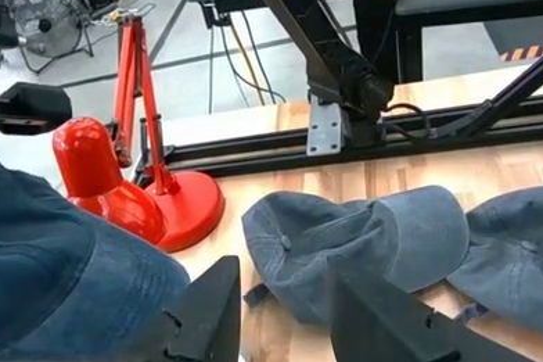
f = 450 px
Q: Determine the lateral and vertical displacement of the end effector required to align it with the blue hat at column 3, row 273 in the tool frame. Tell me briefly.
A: Go 6 inches left and 3 inches down.
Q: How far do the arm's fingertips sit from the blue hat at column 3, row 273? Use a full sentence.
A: The gap between the jaw tips and the blue hat at column 3, row 273 is about 9 inches.
